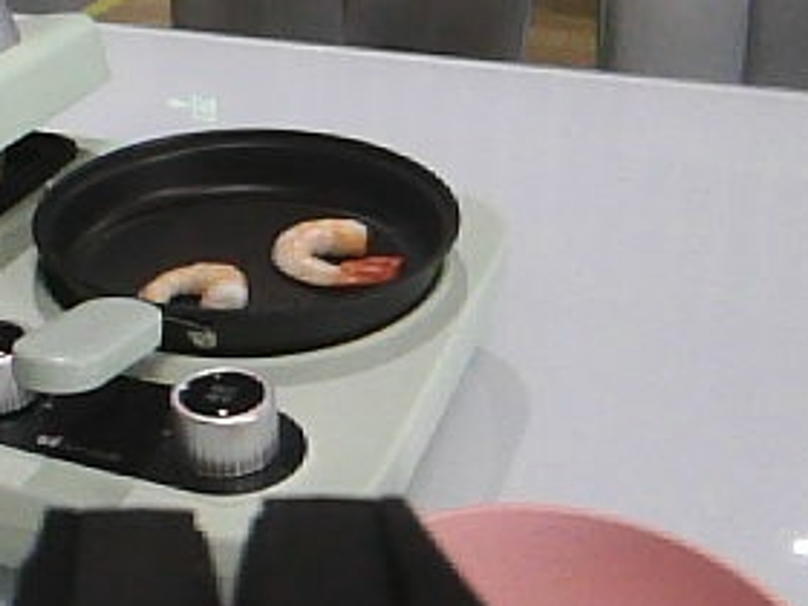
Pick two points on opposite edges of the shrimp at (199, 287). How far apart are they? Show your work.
Physical span ≈ 4.0 cm
Edges: (142, 287), (246, 287)
Apparent span = 246 − 142 = 104 px
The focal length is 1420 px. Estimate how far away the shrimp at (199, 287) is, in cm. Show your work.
Depth = focal length × physical span ÷ apparent span = 1420 × 4.0 ÷ 104 = 54.6 cm
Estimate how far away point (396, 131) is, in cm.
82.3
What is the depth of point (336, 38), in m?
1.877
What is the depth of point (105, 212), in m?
0.586
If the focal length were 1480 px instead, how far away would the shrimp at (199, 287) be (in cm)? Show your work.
Depth = focal length × physical span ÷ apparent span = 1480 × 4.0 ÷ 104 = 56.9 cm
